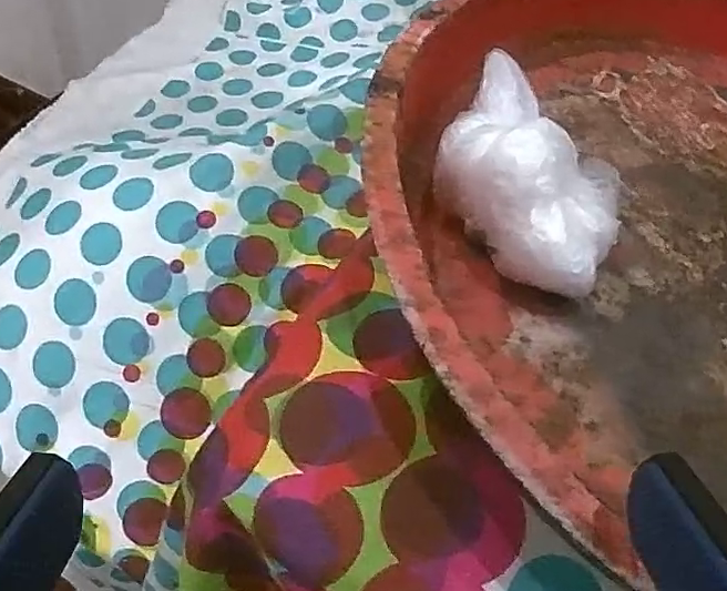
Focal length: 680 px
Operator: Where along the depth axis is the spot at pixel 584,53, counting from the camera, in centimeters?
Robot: 30.3 cm
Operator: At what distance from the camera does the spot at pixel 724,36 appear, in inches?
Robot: 12.2 in
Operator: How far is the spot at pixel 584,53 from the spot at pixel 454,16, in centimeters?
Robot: 9.3 cm
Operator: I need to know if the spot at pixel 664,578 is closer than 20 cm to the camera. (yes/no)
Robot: yes
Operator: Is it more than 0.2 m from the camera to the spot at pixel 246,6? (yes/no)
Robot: yes
